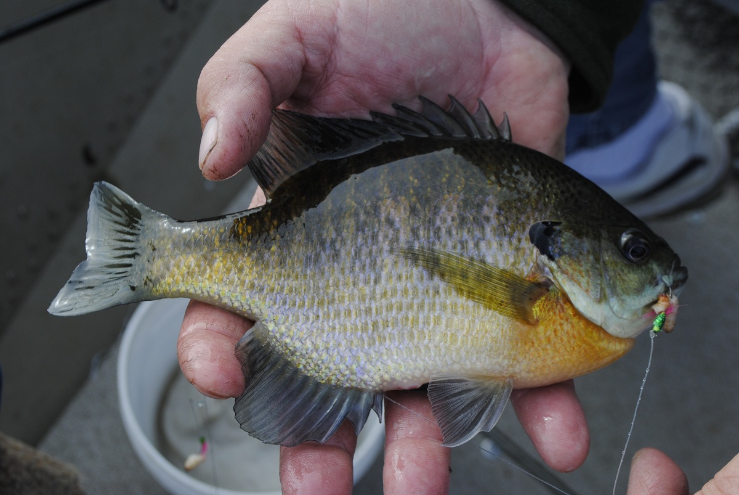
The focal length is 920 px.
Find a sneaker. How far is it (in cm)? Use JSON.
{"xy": [661, 157], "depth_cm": 111.1}
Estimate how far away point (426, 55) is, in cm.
76.4
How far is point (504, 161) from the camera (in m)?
0.664
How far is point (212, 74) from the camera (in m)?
0.637
